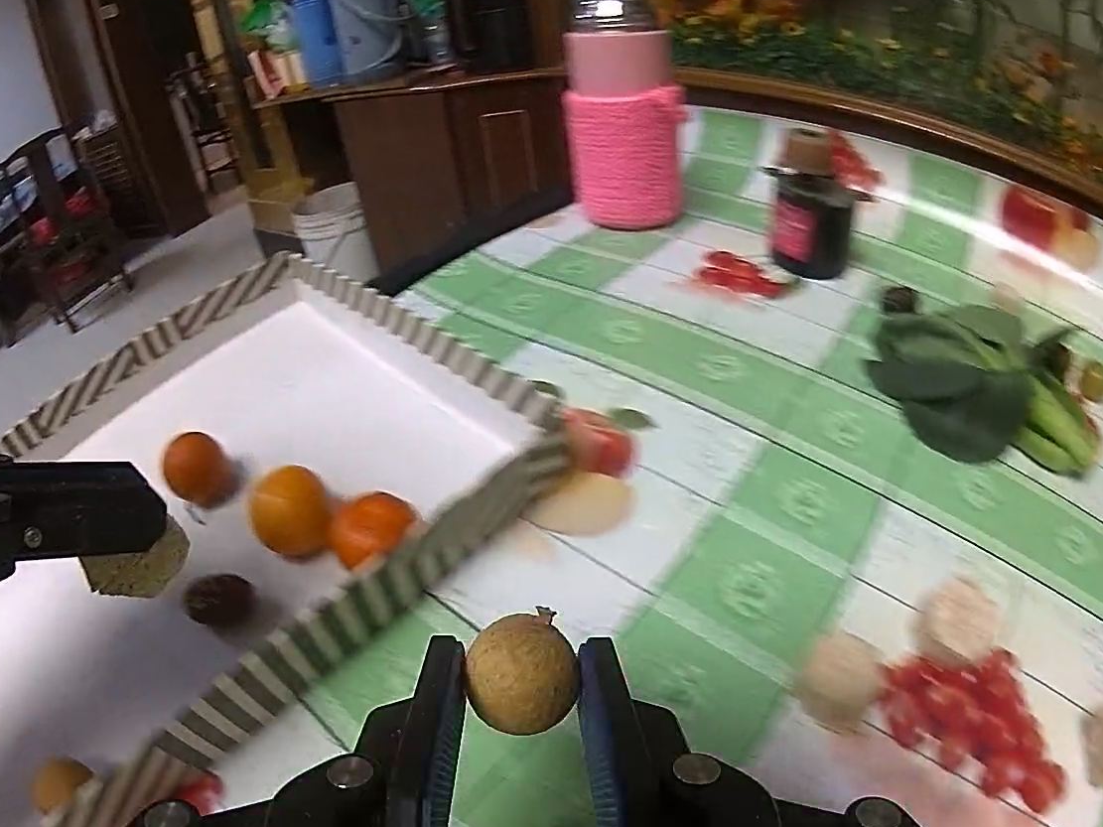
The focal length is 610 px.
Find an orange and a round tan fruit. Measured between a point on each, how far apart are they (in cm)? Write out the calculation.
Orange: at (288, 506), depth ≈ 21.0 cm
Round tan fruit: at (519, 658), depth ≈ 10.9 cm
Difference in the image plane ≈ 8.7 cm
Depth difference = 21.0 − 10.9 = 10.1 cm
Total distance = √(difference in the image plane² + depth difference²) = √(8.7² + 10.1²) = 13.3 cm
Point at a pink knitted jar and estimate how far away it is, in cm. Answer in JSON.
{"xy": [619, 139], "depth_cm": 34.7}
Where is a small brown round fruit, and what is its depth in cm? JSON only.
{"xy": [56, 784], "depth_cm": 14.5}
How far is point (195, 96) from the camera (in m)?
3.200
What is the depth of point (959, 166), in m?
0.320
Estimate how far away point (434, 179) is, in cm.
134.7
